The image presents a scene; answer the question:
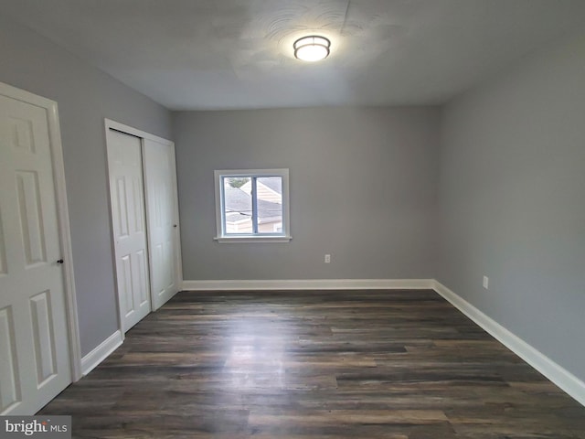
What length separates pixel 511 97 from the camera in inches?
96.3

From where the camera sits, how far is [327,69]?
249 cm

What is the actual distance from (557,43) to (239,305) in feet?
12.4

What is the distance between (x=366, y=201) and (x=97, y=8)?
3.28m

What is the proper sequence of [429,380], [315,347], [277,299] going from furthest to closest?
1. [277,299]
2. [315,347]
3. [429,380]

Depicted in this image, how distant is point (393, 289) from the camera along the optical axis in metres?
3.97

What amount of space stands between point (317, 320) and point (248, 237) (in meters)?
1.56

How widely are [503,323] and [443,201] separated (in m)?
1.62

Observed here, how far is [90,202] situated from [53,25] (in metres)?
1.23

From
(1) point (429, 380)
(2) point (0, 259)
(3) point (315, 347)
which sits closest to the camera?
(2) point (0, 259)

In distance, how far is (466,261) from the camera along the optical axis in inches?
126

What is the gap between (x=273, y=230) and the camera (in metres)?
4.08

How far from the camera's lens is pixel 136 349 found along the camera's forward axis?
102 inches

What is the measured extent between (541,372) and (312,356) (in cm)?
177

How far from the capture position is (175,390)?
6.66 ft

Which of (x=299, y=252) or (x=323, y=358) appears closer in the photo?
(x=323, y=358)

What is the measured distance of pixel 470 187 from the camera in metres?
3.08

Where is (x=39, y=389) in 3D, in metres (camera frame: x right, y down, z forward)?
(-1.68, 1.12, 1.85)

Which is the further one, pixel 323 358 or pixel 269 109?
pixel 269 109

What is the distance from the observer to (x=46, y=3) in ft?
5.04

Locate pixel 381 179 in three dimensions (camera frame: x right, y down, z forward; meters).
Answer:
(1.23, -0.55, 3.85)

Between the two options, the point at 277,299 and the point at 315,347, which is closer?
the point at 315,347

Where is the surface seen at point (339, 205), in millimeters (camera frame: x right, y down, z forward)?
(659, -198, 3904)
